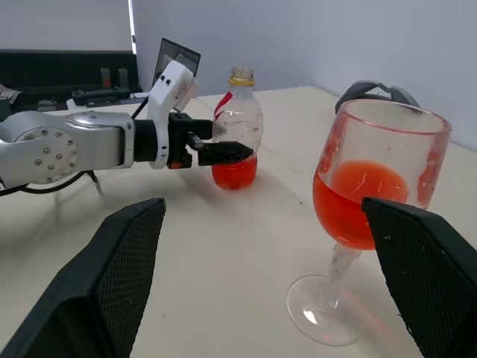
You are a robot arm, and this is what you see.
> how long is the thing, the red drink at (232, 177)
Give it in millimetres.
Approx. 60 mm.
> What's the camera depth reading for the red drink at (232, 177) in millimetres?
Approx. 397 mm.
